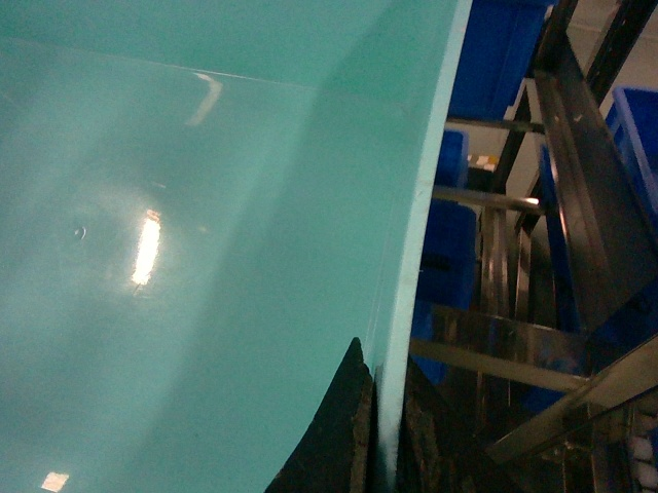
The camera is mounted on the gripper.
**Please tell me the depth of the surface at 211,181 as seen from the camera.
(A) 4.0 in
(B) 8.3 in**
B

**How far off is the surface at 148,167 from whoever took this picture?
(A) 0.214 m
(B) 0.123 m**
A

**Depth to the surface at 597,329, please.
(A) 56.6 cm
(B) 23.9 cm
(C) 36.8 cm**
C

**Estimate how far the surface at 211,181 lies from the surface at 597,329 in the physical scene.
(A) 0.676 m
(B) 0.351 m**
B

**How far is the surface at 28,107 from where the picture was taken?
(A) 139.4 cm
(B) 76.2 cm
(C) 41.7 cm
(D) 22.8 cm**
D

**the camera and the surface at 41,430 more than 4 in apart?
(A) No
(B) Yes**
B

